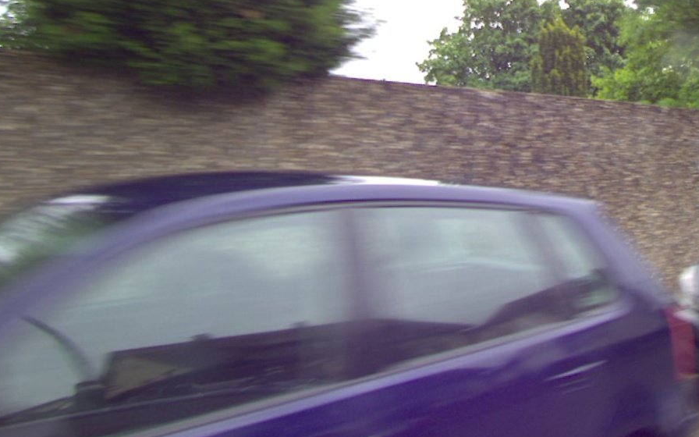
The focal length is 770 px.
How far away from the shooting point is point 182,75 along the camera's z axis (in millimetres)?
5711

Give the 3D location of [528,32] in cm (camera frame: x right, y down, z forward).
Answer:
(1064, -1063, 4449)

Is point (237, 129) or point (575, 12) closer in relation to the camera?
point (237, 129)

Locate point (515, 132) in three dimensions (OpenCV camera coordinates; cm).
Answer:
(167, -83, 763)

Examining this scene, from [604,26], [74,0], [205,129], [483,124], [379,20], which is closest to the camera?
[74,0]

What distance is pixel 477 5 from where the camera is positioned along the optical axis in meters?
45.6

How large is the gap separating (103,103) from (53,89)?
323mm

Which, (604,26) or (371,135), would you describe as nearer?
(371,135)

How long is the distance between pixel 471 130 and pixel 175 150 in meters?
2.83

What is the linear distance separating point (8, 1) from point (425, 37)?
1745 inches

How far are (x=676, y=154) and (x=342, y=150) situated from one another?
4793mm

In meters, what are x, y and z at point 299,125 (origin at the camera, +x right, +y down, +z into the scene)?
(-0.39, -0.73, 6.43)

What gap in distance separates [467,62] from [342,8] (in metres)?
40.5

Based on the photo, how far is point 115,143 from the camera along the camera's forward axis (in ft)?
18.5

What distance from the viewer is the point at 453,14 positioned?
46271mm

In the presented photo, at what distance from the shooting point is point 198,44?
5510mm

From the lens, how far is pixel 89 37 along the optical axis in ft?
17.5

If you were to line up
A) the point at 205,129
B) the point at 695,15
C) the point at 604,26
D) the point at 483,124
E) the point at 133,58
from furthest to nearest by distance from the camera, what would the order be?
the point at 604,26, the point at 695,15, the point at 483,124, the point at 205,129, the point at 133,58

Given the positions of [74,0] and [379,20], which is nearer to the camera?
[74,0]

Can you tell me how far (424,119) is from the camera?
7051 mm

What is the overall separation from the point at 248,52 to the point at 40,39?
51.1 inches

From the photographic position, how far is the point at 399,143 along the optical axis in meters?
6.92

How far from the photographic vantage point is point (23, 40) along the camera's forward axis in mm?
5550
